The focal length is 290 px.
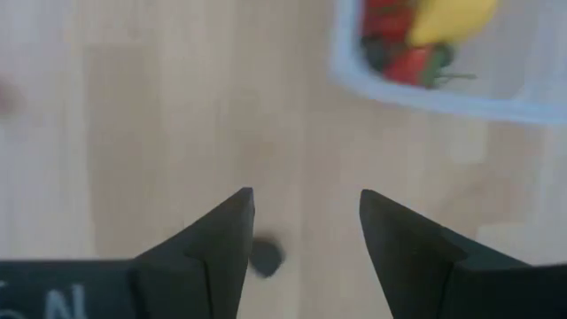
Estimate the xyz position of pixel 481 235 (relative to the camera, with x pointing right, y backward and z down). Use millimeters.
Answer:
(154, -220, 59)

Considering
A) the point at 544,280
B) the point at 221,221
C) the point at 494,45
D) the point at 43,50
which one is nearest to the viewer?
the point at 544,280

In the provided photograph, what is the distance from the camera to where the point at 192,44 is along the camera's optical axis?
19.0 cm

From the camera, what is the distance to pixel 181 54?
0.190 meters

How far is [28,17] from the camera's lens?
178 mm

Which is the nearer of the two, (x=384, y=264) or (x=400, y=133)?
(x=384, y=264)

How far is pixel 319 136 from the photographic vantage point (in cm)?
20.3

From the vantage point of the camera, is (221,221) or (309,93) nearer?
(221,221)

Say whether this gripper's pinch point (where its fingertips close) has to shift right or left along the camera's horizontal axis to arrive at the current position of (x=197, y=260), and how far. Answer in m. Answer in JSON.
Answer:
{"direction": "left", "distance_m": 0.028}

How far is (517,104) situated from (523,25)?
0.058 m

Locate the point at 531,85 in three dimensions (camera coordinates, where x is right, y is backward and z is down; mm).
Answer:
(190, -217, -56)

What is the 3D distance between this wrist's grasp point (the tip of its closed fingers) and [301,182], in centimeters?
9.4

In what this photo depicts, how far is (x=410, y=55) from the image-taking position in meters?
0.182

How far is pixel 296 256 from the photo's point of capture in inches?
8.07

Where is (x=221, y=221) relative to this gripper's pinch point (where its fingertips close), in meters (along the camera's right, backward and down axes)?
(-0.027, 0.033, -0.002)

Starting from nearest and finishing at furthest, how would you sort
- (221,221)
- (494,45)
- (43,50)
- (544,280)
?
(544,280), (221,221), (43,50), (494,45)

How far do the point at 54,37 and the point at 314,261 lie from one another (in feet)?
0.743

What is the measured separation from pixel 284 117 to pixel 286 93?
1.6 centimetres

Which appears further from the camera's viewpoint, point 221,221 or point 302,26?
point 302,26

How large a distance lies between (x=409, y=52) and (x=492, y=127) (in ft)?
0.313

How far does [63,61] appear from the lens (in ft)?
0.596

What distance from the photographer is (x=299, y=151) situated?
0.202 meters

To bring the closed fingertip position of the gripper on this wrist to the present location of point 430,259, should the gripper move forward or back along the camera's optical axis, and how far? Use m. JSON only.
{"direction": "back", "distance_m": 0.041}

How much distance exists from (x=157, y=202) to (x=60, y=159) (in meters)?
0.067

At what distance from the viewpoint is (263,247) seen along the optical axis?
196mm

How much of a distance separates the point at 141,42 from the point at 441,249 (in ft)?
0.661

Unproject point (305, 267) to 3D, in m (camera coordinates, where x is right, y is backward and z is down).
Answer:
(0.017, -0.206, 0.077)
